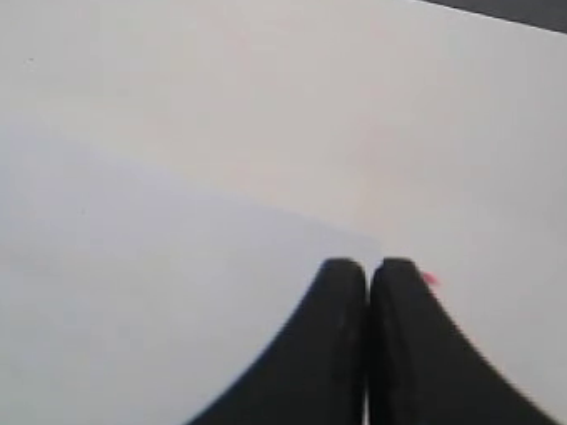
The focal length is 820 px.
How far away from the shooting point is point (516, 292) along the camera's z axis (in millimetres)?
495

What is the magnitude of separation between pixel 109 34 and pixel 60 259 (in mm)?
252

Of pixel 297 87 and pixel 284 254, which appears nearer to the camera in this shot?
pixel 284 254

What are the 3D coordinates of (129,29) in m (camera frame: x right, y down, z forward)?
(-0.133, -0.159, 0.714)

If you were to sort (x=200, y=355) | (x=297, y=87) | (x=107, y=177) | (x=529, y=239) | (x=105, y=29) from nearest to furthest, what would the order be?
(x=200, y=355) < (x=529, y=239) < (x=107, y=177) < (x=297, y=87) < (x=105, y=29)

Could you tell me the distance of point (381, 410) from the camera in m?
0.100

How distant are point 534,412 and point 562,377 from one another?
1.332 feet

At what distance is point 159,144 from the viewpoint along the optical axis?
1.988 feet

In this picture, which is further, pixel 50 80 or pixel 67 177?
pixel 50 80

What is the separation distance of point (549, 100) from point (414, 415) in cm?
57.9

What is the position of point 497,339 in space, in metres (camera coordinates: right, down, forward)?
(0.123, 0.073, 0.473)

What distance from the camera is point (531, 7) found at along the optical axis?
100.3cm

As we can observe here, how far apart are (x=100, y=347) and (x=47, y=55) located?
30.5 cm

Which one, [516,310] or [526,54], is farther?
[526,54]

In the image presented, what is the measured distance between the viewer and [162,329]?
1.616ft

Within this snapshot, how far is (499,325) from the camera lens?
0.479 metres

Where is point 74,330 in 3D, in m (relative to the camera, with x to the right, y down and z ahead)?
(-0.119, 0.067, 0.496)

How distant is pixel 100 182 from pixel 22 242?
65mm

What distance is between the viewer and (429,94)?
63.0 cm

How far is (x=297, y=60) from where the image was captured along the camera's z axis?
669mm

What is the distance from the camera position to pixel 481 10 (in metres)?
1.041

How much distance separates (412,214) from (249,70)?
7.95 inches

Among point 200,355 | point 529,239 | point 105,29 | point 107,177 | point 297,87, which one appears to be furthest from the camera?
point 105,29
